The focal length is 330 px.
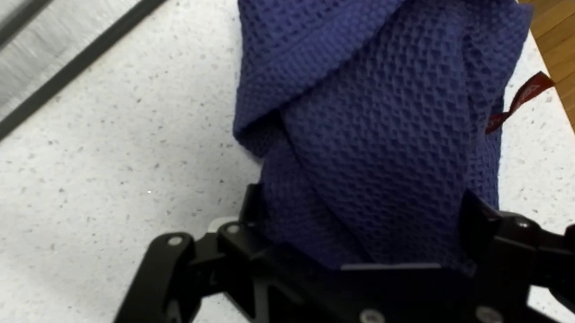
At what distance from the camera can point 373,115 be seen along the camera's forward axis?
131mm

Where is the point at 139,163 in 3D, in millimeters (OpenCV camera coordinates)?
(-82, 3, 180)

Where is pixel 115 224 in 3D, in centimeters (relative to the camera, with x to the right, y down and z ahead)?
(-10.1, 3.9, 19.0)

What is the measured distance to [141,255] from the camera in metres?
0.197

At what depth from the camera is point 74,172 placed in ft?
0.584

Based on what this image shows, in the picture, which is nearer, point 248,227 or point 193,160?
point 248,227

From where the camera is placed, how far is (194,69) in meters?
0.167

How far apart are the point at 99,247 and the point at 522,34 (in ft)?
0.781

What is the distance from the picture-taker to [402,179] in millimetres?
135

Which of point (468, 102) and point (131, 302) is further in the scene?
point (468, 102)

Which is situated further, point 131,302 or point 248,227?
point 248,227

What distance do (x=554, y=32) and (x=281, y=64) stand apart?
1.306 m

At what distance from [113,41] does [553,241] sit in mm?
199

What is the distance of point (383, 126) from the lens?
131mm

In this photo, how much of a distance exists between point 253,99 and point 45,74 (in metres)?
0.108

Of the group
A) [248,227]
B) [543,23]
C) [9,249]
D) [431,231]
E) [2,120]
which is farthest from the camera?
[543,23]

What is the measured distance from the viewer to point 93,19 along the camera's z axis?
15.3cm

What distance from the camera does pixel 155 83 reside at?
0.167 meters

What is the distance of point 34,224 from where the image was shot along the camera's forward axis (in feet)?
0.609

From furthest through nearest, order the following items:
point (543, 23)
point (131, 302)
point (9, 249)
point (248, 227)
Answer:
point (543, 23), point (9, 249), point (248, 227), point (131, 302)

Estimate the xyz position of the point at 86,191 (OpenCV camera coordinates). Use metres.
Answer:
(-0.113, 0.019, 0.182)

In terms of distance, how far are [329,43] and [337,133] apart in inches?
1.39

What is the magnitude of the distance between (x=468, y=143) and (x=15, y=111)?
8.29 inches
